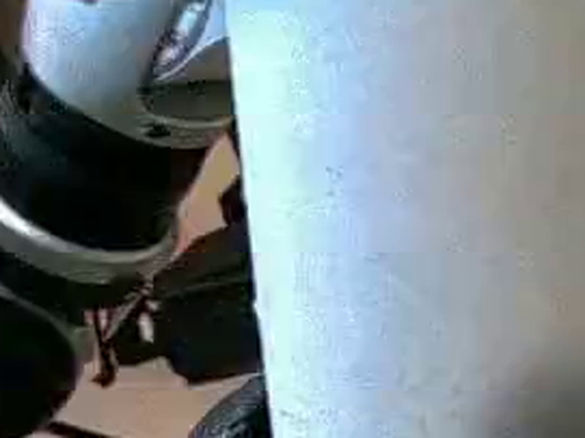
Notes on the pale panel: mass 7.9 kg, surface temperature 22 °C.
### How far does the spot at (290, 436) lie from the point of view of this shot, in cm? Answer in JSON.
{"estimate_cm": 7.3}

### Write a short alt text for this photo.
Blurry pale panel beside silver and black equipment

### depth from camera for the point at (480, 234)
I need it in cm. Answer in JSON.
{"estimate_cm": 6.0}

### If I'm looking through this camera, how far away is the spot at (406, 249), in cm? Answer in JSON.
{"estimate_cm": 6.2}

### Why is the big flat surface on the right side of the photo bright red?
It isn't red; it's whitish.

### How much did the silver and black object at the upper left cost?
The photo doesn't show what it cost, so I can't tell.

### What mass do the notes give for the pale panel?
7.9 kg

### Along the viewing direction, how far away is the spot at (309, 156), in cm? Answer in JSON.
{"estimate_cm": 6.5}

